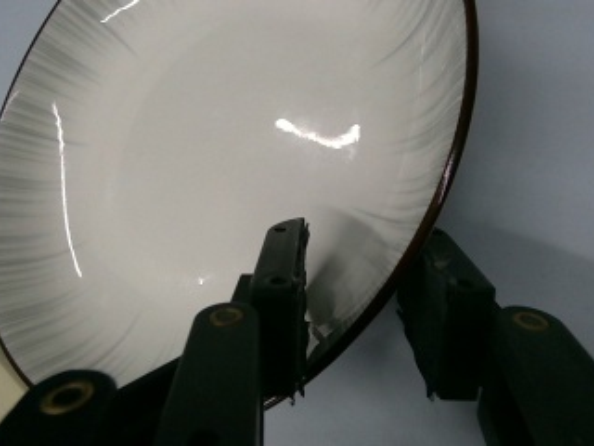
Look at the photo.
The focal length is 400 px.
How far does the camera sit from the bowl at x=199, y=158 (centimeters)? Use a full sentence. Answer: The camera sees the bowl at x=199, y=158 at a depth of 14.4 centimeters.
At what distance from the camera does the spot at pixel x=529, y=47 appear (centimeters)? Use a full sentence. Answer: The camera sees the spot at pixel x=529, y=47 at a depth of 11.1 centimeters.
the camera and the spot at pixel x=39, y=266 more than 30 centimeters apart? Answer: no
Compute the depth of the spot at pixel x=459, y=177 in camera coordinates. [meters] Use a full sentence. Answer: In camera coordinates, the spot at pixel x=459, y=177 has a depth of 0.112 meters.
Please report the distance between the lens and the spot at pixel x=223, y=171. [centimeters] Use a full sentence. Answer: From where the picture was taken, the spot at pixel x=223, y=171 is about 13.4 centimeters away.
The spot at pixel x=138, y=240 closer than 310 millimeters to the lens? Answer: yes
